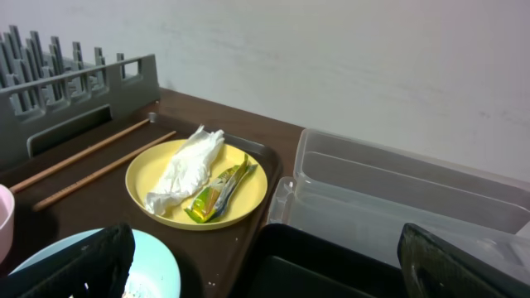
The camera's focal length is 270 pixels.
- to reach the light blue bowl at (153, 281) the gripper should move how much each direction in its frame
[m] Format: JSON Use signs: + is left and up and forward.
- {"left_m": 0.094, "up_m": -0.130, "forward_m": 0.089}
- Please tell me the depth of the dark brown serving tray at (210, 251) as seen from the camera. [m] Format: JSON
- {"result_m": 0.287}
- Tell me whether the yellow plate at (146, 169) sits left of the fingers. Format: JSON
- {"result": true}
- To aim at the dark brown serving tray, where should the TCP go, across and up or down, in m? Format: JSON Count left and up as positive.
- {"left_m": 0.056, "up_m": -0.149}
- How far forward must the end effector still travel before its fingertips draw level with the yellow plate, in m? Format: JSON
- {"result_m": 0.254}
